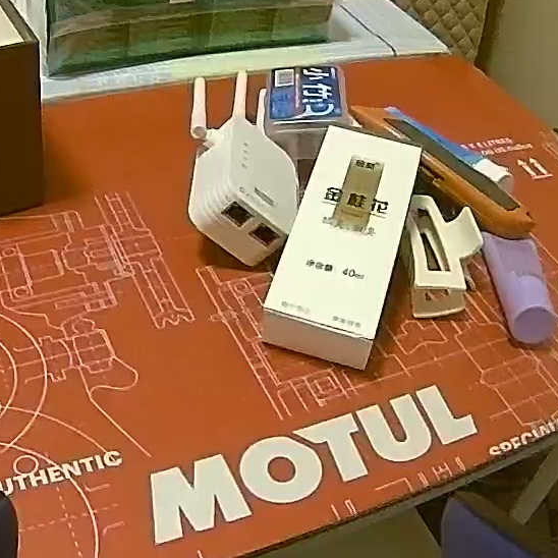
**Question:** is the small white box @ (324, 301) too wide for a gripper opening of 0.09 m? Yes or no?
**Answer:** no

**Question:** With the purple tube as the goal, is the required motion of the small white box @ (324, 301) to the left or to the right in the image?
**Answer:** right

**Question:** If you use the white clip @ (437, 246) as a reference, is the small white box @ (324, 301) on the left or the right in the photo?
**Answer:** left

